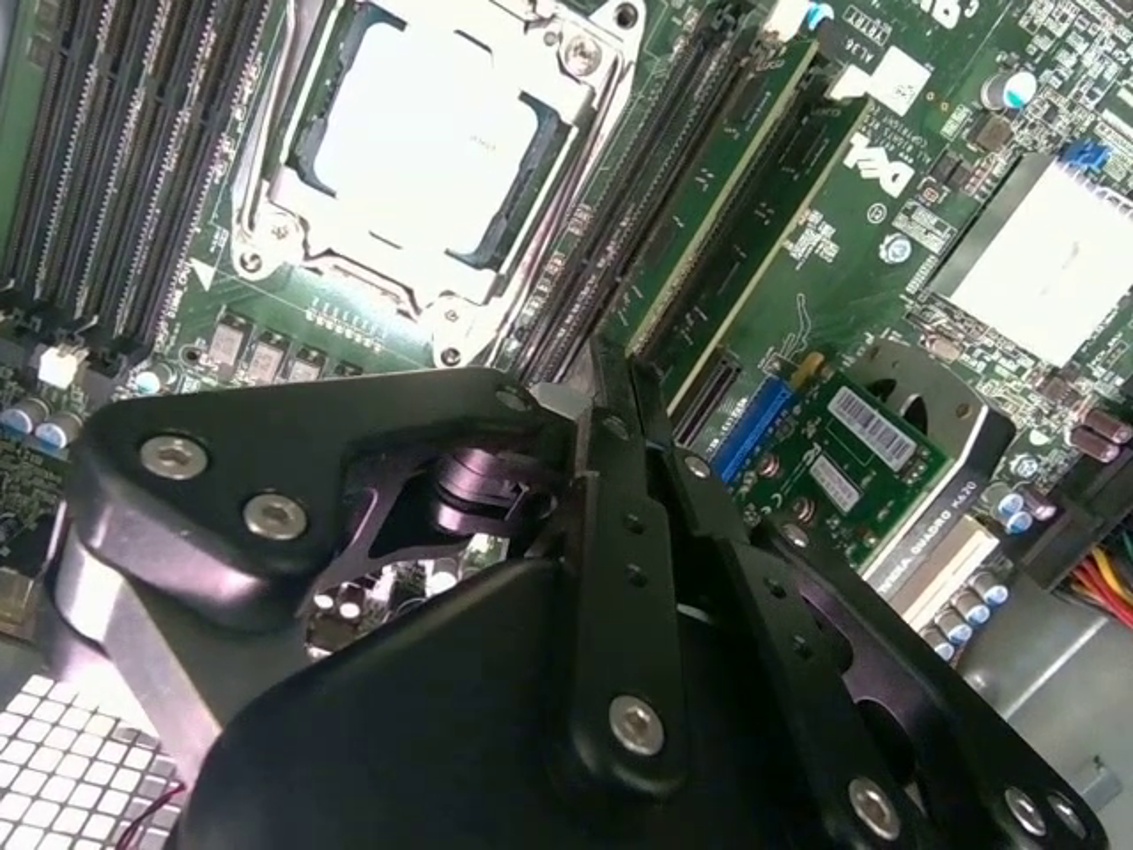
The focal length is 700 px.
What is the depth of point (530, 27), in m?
0.16
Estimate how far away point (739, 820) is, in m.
0.07
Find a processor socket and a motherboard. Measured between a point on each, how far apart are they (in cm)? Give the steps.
Processor socket: at (447, 131), depth ~ 16.3 cm
Motherboard: at (852, 213), depth ~ 18.5 cm
Difference in the image plane ~ 10.4 cm
Depth difference = 18.5 - 16.3 = 2.2 cm
Straight-line distance = sqrt(difference in the image plane**2 + depth difference**2) = sqrt(10.4**2 + 2.2**2) = 10.6 cm
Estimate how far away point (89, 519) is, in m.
0.07
